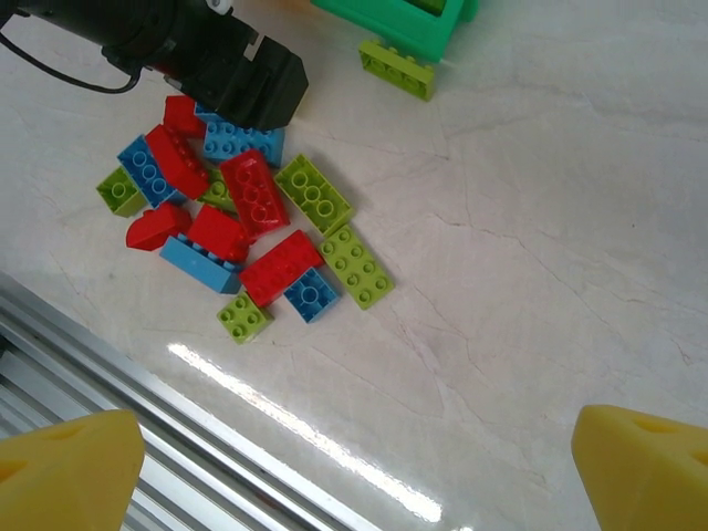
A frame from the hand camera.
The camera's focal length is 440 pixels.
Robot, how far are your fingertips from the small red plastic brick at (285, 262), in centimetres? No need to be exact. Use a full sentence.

The distance separating the small red plastic brick at (285, 262) from the fingertips is 26 centimetres.

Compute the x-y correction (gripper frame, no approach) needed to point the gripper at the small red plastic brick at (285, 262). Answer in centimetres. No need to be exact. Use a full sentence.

The sideways and vertical offset from the gripper's axis to the small red plastic brick at (285, 262) is 5 centimetres left and 8 centimetres down.

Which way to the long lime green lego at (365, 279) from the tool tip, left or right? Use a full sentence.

To reach the long lime green lego at (365, 279), the hand has to go right.

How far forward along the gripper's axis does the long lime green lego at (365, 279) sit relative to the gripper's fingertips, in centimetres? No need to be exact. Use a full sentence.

Along the gripper's pointing direction, the long lime green lego at (365, 279) lies ahead of the fingertips by 23 centimetres.

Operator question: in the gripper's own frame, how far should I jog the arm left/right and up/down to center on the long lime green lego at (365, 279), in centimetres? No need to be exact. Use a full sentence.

To center the long lime green lego at (365, 279) on the tool axis, the gripper moves 1 centimetre right and 9 centimetres down.

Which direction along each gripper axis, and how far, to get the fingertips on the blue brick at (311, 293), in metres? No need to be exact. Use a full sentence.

The hand-frame displacement from the fingertips to the blue brick at (311, 293) is 0.03 metres left, 0.10 metres down and 0.23 metres forward.

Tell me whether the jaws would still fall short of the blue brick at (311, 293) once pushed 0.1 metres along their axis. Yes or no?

yes

